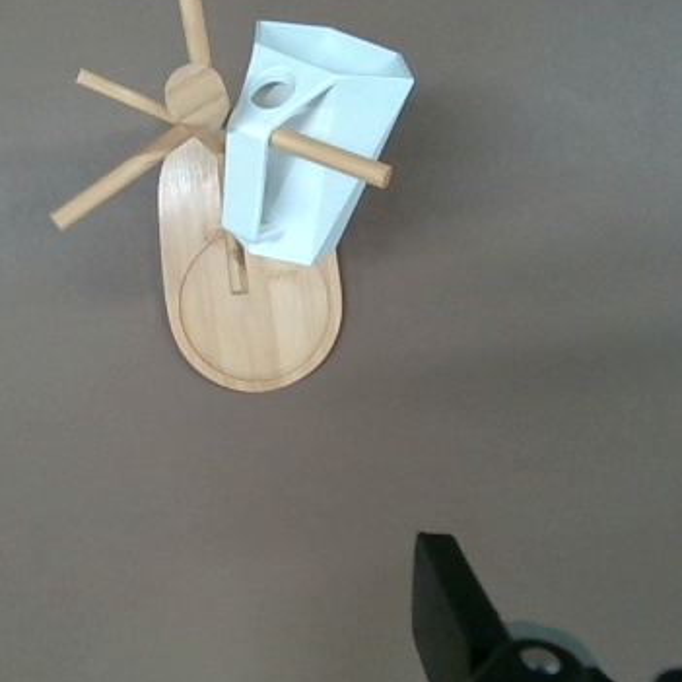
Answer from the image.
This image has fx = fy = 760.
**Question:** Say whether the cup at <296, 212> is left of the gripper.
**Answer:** No

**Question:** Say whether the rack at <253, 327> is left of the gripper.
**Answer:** No

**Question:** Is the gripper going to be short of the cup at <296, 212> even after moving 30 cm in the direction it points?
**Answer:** No

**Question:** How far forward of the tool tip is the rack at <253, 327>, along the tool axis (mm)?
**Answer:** Approximately 430 mm.

